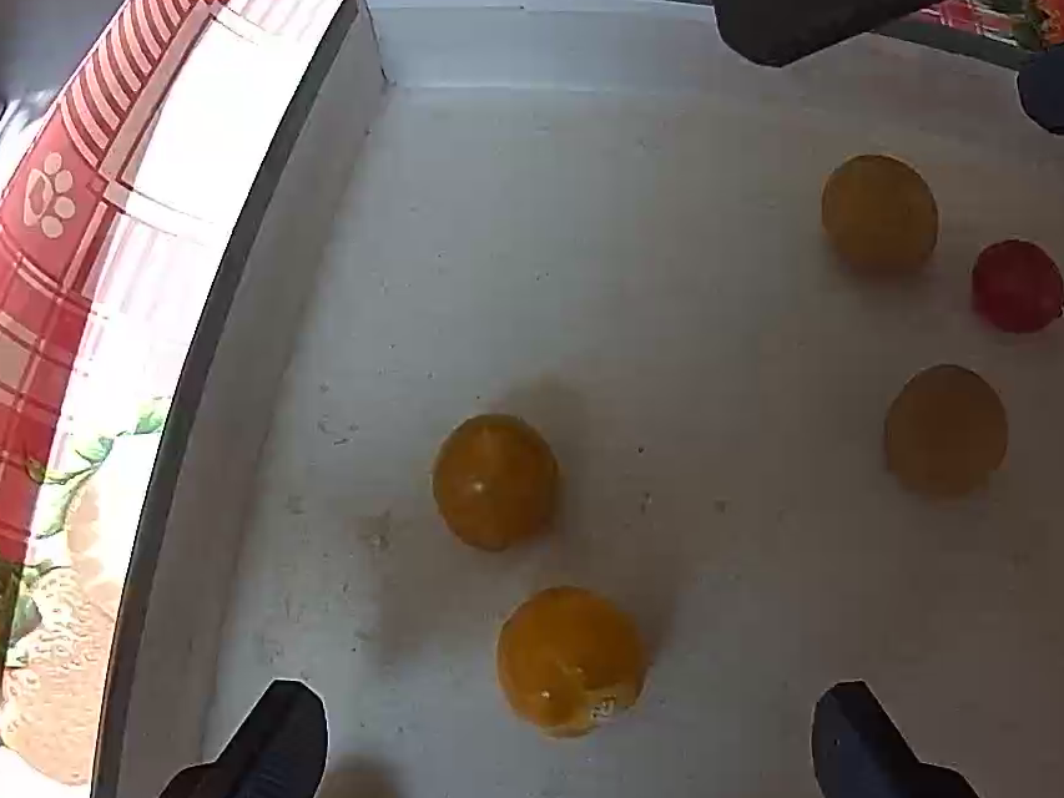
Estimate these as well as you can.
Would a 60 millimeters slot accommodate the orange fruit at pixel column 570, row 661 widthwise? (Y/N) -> Y
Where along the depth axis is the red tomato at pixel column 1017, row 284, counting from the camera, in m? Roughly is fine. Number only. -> 0.14
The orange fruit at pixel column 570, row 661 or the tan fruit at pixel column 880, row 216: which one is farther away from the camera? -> tan fruit
